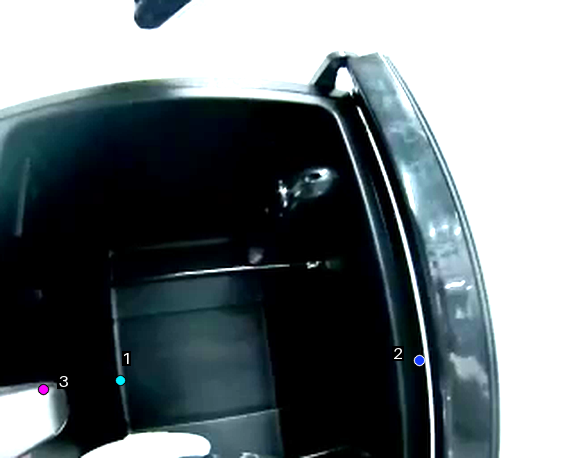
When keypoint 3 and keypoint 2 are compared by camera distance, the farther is keypoint 2.
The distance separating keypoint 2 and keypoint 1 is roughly 45cm.
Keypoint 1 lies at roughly 36cm from the camera.
